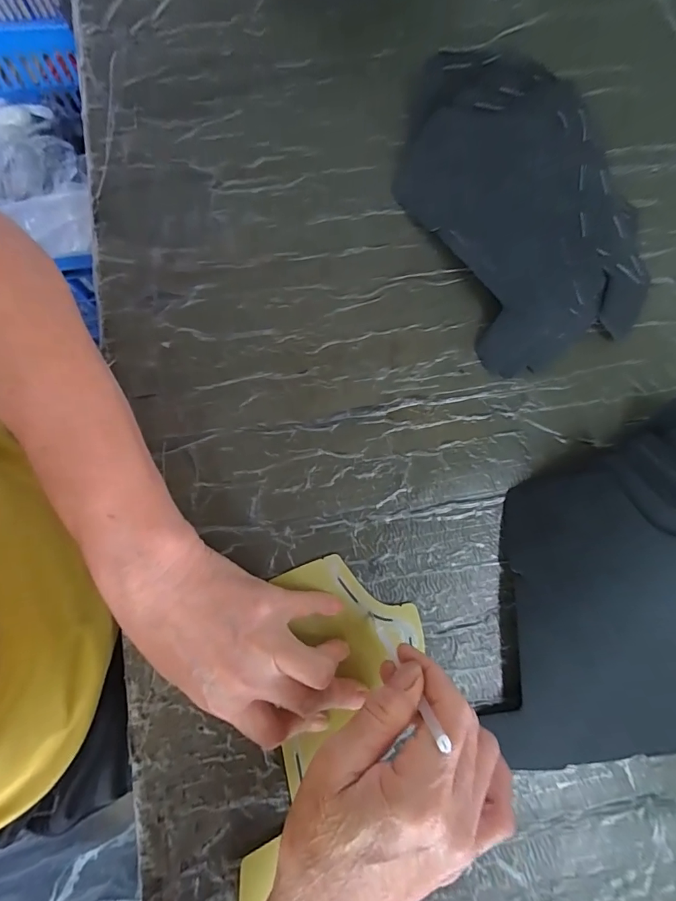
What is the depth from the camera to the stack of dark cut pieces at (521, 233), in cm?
32.9
